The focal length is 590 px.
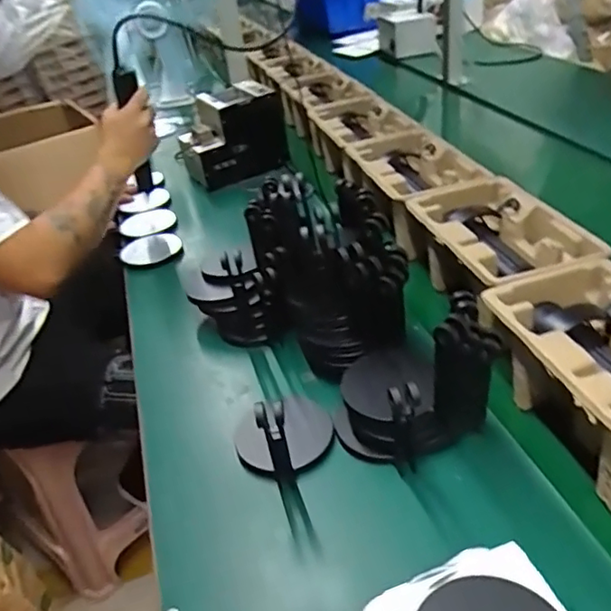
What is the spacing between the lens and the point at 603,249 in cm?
62.4

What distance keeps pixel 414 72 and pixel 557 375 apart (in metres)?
1.474

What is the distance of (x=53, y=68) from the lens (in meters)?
2.200

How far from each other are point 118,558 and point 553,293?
3.574 ft

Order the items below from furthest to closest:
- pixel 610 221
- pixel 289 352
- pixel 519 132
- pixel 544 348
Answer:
pixel 519 132 → pixel 610 221 → pixel 289 352 → pixel 544 348

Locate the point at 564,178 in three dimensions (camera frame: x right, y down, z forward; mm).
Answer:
(674, -330, 1536)

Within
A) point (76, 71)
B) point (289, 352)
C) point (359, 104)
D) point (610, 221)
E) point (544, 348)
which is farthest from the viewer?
point (76, 71)

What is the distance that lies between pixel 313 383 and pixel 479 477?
8.32 inches

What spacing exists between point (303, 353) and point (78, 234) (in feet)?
1.279

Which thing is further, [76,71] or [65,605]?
[76,71]

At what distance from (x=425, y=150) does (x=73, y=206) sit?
1.761 ft

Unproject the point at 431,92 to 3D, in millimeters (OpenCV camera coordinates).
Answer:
(382, -644, 1791)

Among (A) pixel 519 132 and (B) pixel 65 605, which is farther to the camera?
(A) pixel 519 132

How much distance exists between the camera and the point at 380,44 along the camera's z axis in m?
1.796

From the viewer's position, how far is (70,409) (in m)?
0.974

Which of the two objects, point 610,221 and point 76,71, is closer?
point 610,221

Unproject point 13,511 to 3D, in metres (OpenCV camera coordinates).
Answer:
(-0.608, 0.428, 1.228)

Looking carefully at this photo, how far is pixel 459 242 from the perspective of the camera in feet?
2.228

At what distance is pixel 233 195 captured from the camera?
3.684ft

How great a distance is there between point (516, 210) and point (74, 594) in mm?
1174

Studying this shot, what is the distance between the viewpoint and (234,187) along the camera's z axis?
3.764ft

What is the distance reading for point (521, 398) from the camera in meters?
0.604

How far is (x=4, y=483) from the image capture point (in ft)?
3.945
